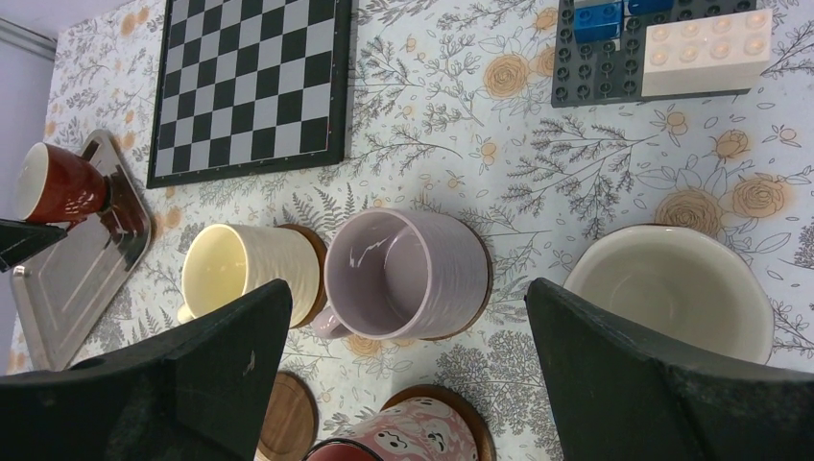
**Question:** Give the true size of the lilac mug at <408, 258> along its longest axis.
**Answer:** 122 mm

**Question:** Find the true width of the lilac mug at <408, 258>.
**Answer:** 84 mm

**Question:** Give me the depth of the lilac mug at <408, 258>.
**Answer:** 378 mm

